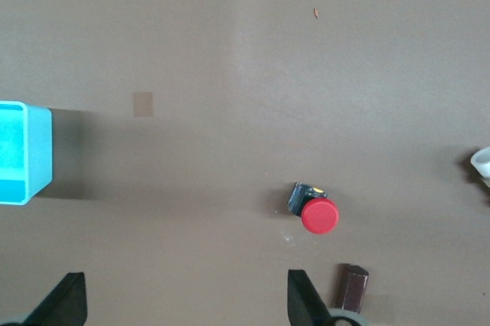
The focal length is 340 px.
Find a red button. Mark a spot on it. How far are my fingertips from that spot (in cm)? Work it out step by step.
Where the fingertips would meet: at (188, 279), depth ≈ 16.4 cm
Red button: at (320, 212), depth ≈ 35.2 cm
Ahead = object depth − fingertip depth = 35.2 − 16.4 = 18.8 cm
Right of the fingertips ≈ 12.3 cm
Down from the fingertips ≈ 0.2 cm
Distance = √(ahead² + right² + down²) = √(18.8² + 12.3² + 0.2²) = 22.5 cm
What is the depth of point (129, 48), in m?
0.403
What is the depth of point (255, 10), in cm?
39.5
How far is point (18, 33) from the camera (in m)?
0.401
